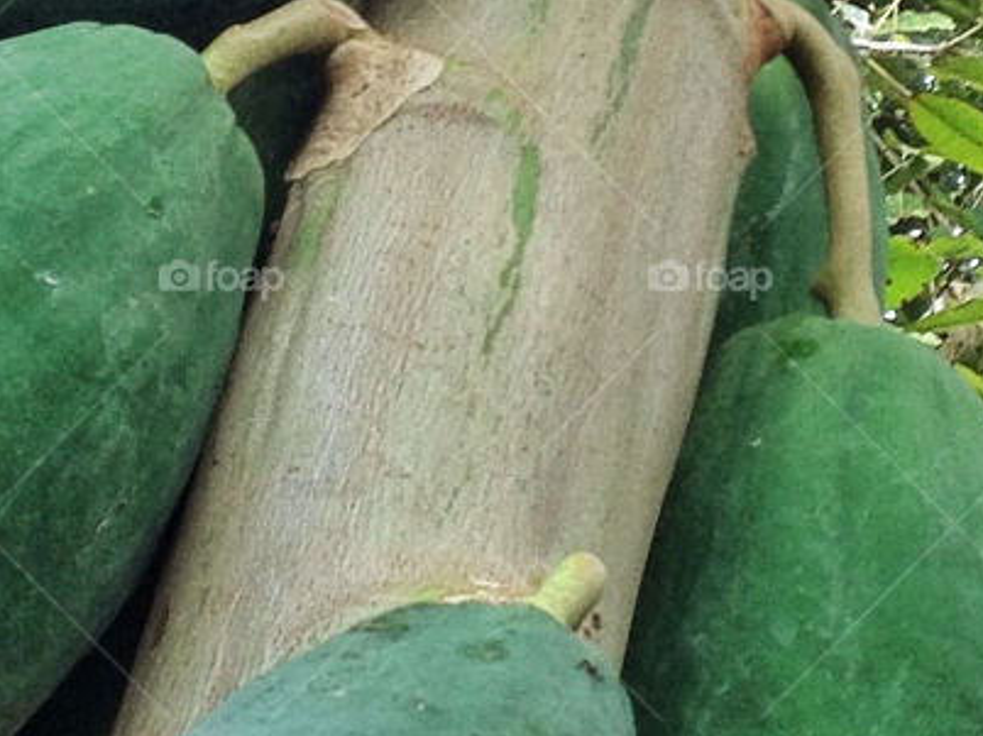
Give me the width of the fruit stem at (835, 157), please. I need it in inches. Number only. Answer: 0.4
